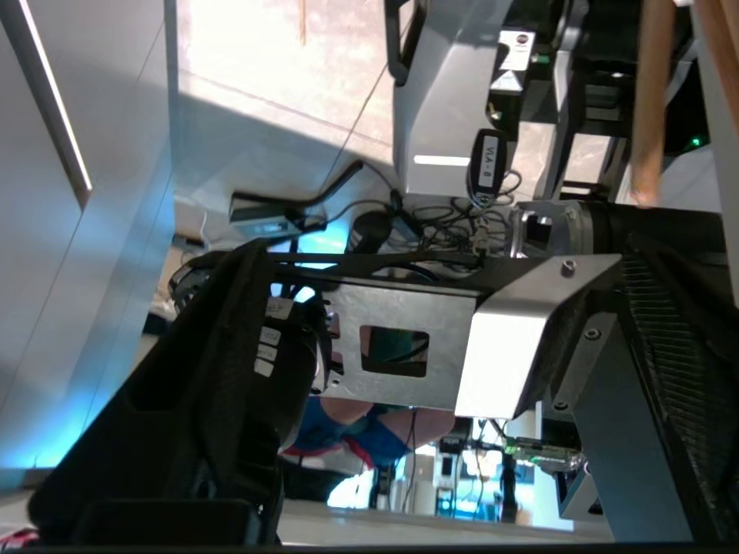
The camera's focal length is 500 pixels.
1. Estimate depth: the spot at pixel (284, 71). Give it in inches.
40.1 in
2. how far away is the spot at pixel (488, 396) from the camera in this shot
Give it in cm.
39.4 cm
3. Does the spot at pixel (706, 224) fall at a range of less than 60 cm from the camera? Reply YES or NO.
YES
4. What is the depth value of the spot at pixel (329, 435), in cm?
144.8 cm
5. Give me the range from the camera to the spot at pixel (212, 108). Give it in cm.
115.2 cm
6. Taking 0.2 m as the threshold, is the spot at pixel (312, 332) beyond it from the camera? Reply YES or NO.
YES
